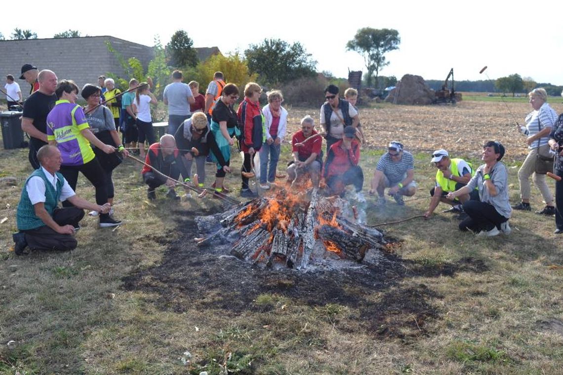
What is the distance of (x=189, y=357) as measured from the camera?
12.0 feet

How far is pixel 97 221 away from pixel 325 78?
33458 mm

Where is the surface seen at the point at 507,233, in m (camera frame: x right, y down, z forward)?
(3.26, 0.67, 6.78)

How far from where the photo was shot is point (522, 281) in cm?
511

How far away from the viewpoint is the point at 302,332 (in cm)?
407

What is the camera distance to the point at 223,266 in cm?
549

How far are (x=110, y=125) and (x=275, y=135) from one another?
2986 millimetres

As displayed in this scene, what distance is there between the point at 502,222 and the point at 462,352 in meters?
3.47

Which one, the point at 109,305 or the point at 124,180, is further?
the point at 124,180

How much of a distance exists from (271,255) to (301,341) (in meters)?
1.76

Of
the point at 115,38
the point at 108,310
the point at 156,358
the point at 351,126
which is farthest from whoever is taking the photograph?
the point at 115,38

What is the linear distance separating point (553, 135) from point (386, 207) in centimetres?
281

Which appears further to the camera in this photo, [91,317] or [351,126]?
[351,126]

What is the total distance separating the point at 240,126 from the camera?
28.4 ft

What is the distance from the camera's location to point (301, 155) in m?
8.72

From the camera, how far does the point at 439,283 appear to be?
5.14 m

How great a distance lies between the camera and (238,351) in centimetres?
375

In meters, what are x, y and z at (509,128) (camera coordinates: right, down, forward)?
(10.41, -2.70, 21.50)

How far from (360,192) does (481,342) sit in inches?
200

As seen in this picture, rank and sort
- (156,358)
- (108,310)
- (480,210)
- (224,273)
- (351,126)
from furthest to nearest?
(351,126) → (480,210) → (224,273) → (108,310) → (156,358)

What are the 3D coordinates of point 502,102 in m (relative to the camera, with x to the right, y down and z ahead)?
(22.79, -8.79, 48.53)

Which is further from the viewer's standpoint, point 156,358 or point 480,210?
point 480,210

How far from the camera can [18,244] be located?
572 centimetres
